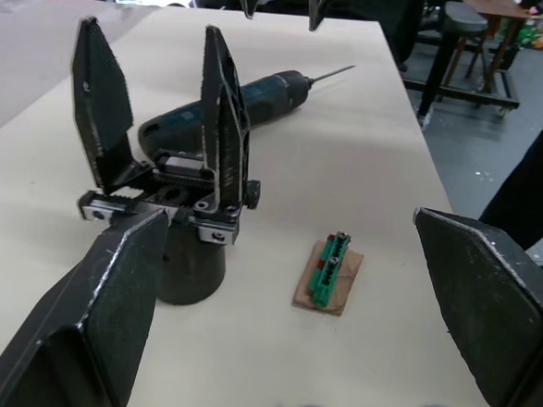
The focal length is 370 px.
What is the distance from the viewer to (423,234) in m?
0.10

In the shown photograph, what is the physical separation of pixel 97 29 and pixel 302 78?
0.25 meters

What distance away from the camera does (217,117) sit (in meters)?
0.14

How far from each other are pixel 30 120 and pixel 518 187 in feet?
3.22

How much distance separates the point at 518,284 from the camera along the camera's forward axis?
65mm

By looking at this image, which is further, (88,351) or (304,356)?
(304,356)

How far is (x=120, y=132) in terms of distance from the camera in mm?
164

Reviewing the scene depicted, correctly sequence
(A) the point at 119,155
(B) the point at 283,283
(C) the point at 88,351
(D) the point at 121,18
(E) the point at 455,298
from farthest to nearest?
1. (D) the point at 121,18
2. (B) the point at 283,283
3. (A) the point at 119,155
4. (E) the point at 455,298
5. (C) the point at 88,351

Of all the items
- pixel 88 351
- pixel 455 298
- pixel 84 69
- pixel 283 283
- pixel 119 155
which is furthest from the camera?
pixel 283 283

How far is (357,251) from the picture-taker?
0.24 meters

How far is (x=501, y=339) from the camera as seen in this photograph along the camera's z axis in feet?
0.22

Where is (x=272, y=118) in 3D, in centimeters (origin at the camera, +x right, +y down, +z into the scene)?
(0.0, -8.1, 34.8)

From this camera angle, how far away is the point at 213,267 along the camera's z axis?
193mm

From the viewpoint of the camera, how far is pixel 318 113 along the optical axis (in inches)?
14.64

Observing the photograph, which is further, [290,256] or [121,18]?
[121,18]

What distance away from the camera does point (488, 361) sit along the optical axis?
0.236 feet

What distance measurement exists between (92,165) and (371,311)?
0.529ft

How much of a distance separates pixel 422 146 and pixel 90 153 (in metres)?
0.28

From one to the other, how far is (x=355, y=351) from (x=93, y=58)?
178 mm

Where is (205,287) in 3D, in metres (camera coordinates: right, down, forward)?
(-0.036, 0.045, 0.198)

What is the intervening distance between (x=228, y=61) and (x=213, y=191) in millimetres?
65

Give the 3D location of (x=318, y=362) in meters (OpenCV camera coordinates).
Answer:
(0.023, 0.078, 0.182)

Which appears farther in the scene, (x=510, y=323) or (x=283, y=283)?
(x=283, y=283)
